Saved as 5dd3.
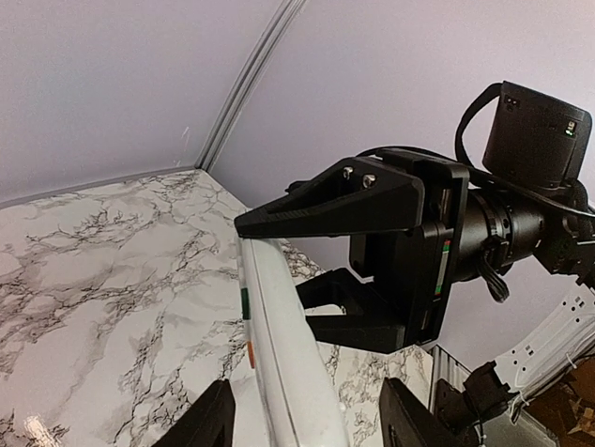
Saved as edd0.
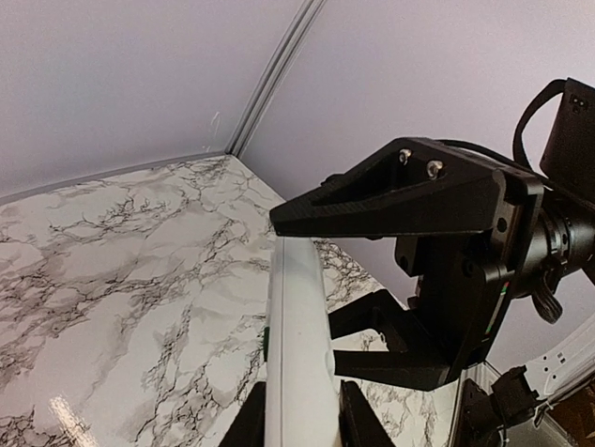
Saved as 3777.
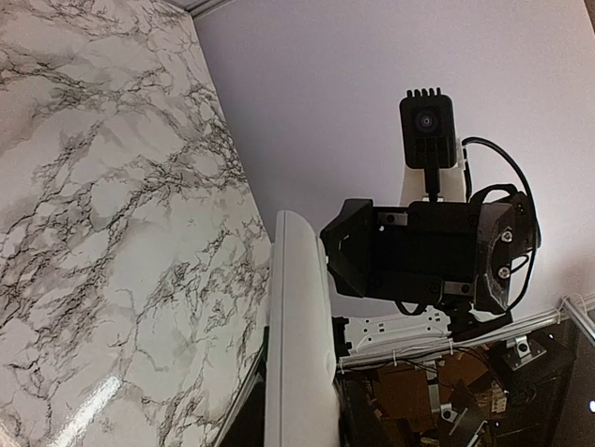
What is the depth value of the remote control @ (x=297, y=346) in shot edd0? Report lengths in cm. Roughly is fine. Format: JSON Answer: {"answer_cm": 8}
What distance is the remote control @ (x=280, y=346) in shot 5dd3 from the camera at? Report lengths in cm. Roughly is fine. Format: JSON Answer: {"answer_cm": 8}
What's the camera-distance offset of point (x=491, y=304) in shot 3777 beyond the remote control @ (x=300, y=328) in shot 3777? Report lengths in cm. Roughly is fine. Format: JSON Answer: {"answer_cm": 6}
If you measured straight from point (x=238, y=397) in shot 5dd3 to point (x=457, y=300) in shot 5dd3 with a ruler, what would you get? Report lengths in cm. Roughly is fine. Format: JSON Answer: {"answer_cm": 51}
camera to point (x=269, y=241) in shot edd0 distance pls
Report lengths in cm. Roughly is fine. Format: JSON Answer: {"answer_cm": 56}
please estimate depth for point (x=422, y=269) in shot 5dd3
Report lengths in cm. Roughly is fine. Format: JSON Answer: {"answer_cm": 14}
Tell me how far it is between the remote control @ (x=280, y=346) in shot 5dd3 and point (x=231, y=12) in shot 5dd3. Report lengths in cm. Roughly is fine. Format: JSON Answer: {"answer_cm": 63}
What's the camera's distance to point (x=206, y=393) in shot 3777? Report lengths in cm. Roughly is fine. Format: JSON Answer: {"answer_cm": 38}
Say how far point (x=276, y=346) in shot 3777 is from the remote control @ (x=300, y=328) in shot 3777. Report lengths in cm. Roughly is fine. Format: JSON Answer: {"answer_cm": 1}
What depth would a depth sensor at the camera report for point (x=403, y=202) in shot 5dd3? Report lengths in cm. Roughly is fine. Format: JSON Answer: {"answer_cm": 12}
